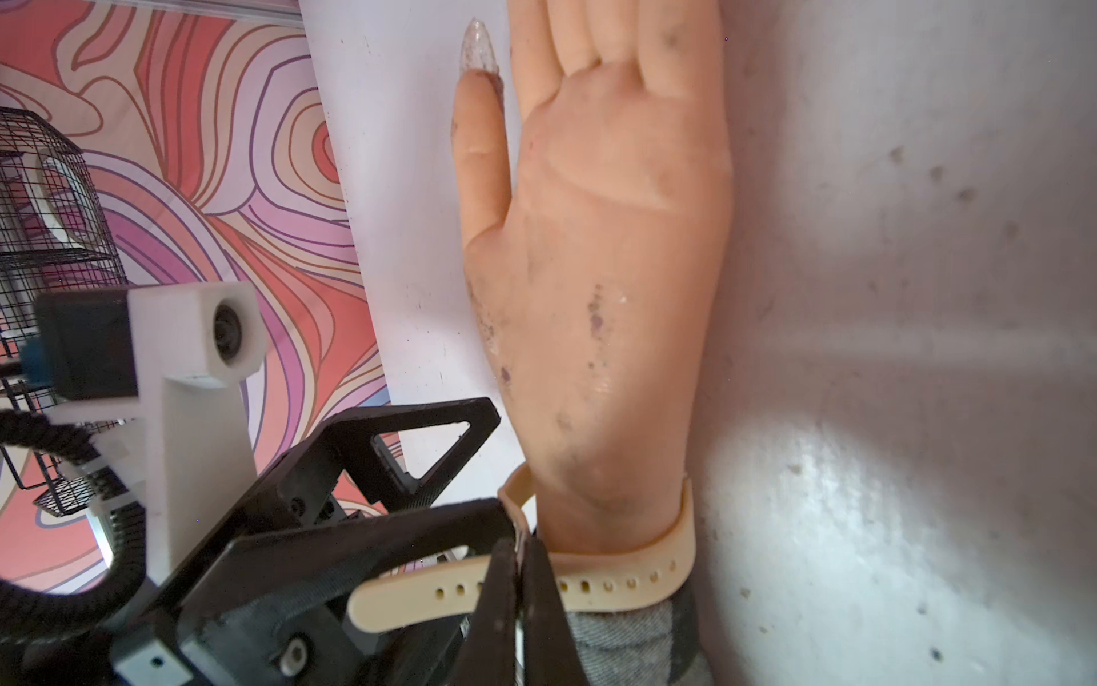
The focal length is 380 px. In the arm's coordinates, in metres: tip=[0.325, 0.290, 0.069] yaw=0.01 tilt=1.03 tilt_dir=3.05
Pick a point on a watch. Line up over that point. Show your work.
Watch: at (629, 578)
Spot straight below the gripper: (579, 536)
Gap right in the picture ~ 0.012 m
Gap up in the picture ~ -0.005 m
Picture right, in the arm's axes = (cos(yaw), sin(yaw)) = (cos(0.01), sin(0.01)) = (1.000, 0.010)
Picture up, in the arm's axes = (-sin(yaw), cos(yaw)) = (-0.010, 1.000)
Move = gap right * picture right + gap up * picture up = 0.012 * (1.000, 0.010) + (-0.005) * (-0.010, 1.000) = (0.012, -0.005) m
New position = tip + move = (0.325, 0.290) + (0.012, -0.005) = (0.337, 0.285) m
Distance to move = sqrt(0.012**2 + (-0.005)**2) = 0.013 m
Lined up already (within 0.02 m)? 0.013 < 0.02, so yes
